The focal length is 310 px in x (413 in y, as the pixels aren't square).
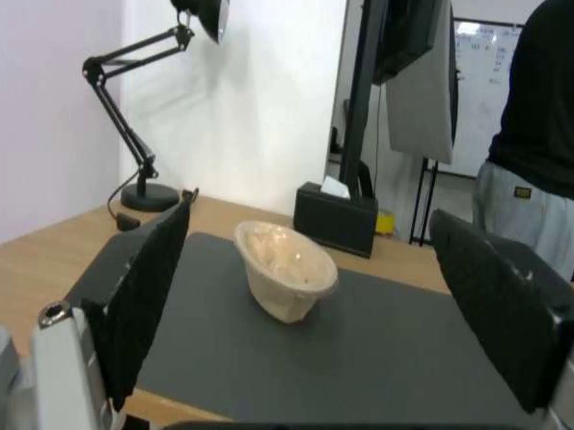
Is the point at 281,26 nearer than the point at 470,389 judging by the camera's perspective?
No

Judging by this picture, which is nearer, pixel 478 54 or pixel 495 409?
pixel 495 409

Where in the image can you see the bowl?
(288, 273)

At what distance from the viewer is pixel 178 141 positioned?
0.992 metres

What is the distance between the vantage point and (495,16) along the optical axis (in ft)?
8.632

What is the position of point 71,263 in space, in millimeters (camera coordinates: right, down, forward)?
(-365, 62, 521)

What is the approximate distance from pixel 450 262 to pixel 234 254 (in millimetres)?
553

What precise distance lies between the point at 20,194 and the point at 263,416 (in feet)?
2.585

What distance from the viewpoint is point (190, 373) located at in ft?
1.191

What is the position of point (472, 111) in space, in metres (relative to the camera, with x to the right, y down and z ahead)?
(1.545, -0.647, 2.603)

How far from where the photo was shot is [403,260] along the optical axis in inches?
30.99

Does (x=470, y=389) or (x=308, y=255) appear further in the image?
(x=308, y=255)

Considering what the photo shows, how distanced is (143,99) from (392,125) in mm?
1660

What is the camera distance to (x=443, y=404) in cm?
38.7

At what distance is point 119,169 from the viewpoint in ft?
3.425

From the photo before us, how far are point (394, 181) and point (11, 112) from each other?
9.383ft

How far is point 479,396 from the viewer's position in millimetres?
406

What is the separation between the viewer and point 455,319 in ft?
1.849
